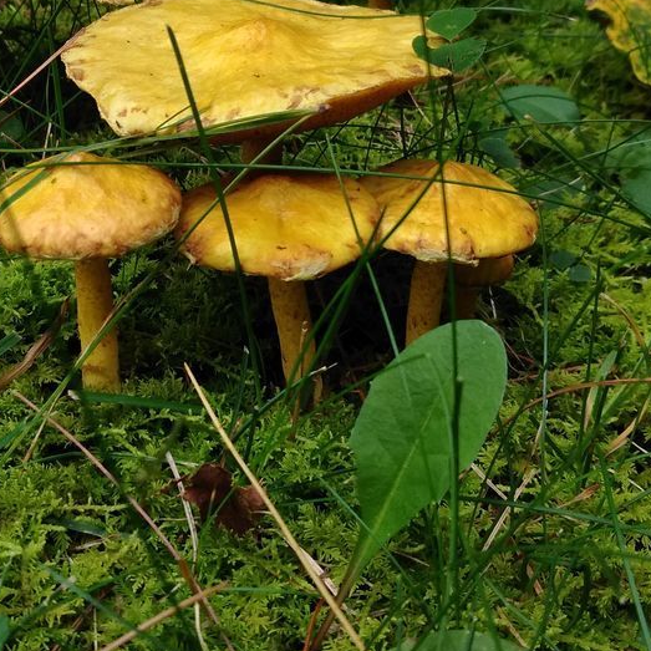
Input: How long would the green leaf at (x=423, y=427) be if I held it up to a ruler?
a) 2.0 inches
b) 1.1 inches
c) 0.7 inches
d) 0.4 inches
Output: a
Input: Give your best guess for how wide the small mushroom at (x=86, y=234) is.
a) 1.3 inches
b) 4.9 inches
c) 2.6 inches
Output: a
